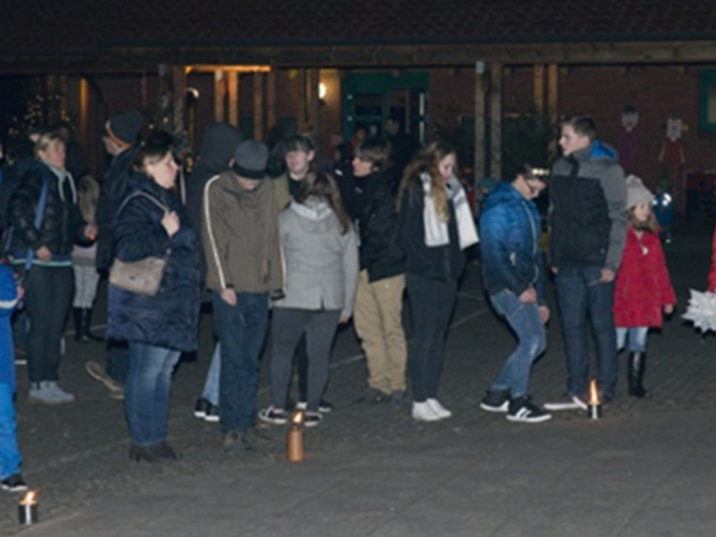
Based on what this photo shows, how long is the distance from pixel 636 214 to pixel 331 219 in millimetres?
2558

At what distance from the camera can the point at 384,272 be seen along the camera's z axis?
12.2 m

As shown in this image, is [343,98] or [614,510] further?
[343,98]

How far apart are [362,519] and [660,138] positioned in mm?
26490

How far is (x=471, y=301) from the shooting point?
19.4m

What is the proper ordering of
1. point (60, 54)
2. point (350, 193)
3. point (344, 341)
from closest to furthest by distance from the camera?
point (350, 193) < point (344, 341) < point (60, 54)

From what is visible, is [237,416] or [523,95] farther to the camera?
[523,95]

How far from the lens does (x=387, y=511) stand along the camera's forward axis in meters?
9.05

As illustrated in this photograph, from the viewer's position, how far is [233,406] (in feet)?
35.6

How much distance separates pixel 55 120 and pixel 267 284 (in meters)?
22.7

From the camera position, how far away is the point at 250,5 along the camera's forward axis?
101ft

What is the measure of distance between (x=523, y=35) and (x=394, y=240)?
15.9m

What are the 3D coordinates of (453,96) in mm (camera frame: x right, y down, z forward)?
(1976, -3551, 36199)

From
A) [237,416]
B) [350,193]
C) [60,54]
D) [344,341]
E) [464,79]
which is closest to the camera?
[237,416]

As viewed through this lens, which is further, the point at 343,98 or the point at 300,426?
the point at 343,98

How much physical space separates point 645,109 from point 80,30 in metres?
11.2

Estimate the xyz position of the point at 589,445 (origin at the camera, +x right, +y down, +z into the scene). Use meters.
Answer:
(1.44, 1.10, 10.90)

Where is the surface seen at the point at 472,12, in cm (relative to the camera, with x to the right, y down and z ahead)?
(188, -419, 2876)

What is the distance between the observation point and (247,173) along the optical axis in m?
10.8

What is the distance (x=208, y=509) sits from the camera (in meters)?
9.16

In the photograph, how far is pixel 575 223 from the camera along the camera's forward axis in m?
12.0

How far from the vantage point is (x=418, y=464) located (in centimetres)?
1030

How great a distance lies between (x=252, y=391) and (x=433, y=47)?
17571 millimetres
